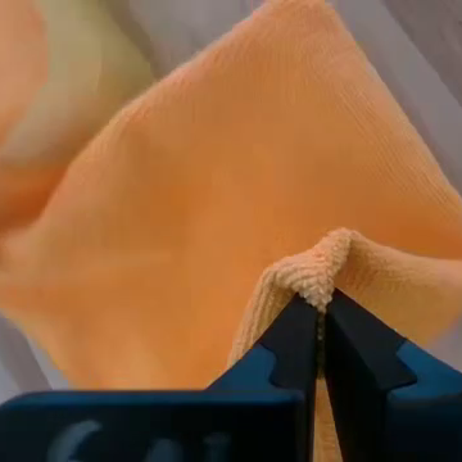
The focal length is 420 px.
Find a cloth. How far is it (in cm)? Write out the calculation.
Location: (261, 164)
Endpoints: (38, 342), (417, 133)
Apparent size = sqrt((417 - 38)^2 + (342 - 133)^2) = 433 px
Real size ≈ 17.7 cm
Depth = focal length * real size / apparent size = 420 * 17.7 / 433 = 17.2 cm
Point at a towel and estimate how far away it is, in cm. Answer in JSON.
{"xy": [0, 77], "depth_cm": 17.5}
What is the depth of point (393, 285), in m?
0.122
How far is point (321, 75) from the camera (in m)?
0.142
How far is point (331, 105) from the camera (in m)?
0.145
